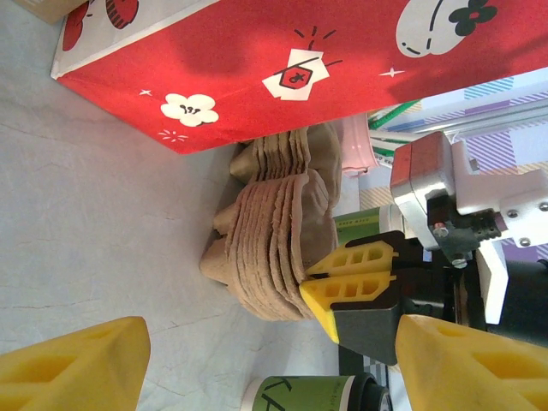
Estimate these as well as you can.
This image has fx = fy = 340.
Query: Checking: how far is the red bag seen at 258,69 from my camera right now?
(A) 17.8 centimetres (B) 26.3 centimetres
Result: A
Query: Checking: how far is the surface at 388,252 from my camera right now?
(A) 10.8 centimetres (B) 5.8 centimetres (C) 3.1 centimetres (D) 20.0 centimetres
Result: D
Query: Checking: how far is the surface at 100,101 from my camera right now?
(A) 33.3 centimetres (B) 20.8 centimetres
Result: B
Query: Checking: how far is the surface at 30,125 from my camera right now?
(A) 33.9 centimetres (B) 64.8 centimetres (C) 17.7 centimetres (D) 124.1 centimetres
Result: C
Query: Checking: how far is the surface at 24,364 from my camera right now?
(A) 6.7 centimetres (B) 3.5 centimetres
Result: A
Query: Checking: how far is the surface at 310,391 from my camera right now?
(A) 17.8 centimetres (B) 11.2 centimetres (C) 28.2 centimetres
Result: C
